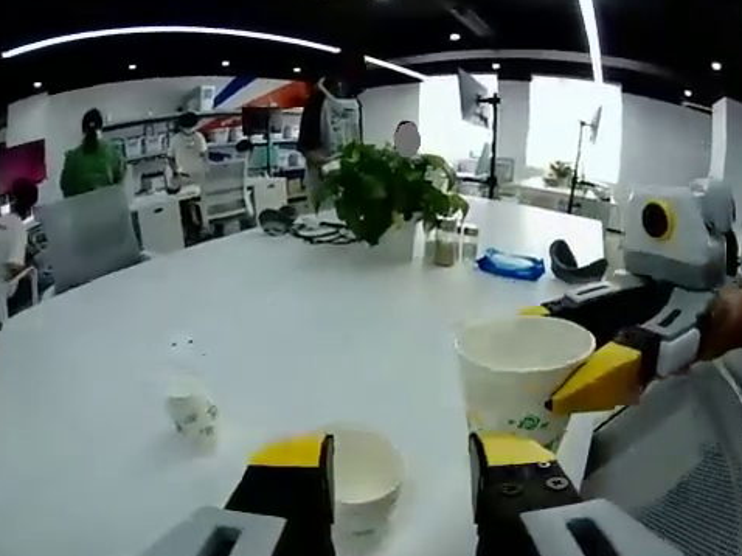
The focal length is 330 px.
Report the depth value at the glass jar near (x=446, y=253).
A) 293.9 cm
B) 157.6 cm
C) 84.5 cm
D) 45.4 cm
C)
